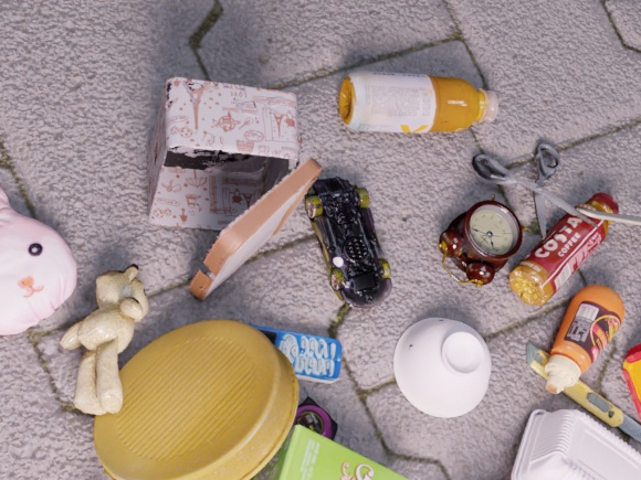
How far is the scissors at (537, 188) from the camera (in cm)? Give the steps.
Edge pixels: (472, 157), (587, 217)
Physical span parallel to the image plane ≈ 15.7 cm
Span in pixels = sqrt((587 - 472)^2 + (217 - 157)^2) = 130 px
Focal length ≈ 1010 px
Distance = focal length * physical span / span in pixels = 1010 * 15.7 / 130 = 122.0 cm
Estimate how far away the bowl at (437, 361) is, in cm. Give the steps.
Edge pixels: (442, 317), (442, 418)
Physical span parallel to the image plane ≈ 11.2 cm
Span in pixels = 418 - 317 = 101 px
Distance = focal length * physical span / span in pixels = 1010 * 11.2 / 101 = 112.0 cm
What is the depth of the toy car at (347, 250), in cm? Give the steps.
Edge pixels: (329, 177), (372, 305)
Physical span parallel to the image plane ≈ 15.1 cm
Span in pixels = sqrt((372 - 329)^2 + (305 - 177)^2) = 135 px
Distance = focal length * physical span / span in pixels = 1010 * 15.1 / 135 = 113.0 cm
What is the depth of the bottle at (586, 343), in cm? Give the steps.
Edge pixels: (604, 285), (558, 393)
Physical span parallel to the image plane ≈ 13.9 cm
Span in pixels = sqrt((604 - 558)^2 + (393 - 285)^2) = 117 px
Distance = focal length * physical span / span in pixels = 1010 * 13.9 / 117 = 120.0 cm
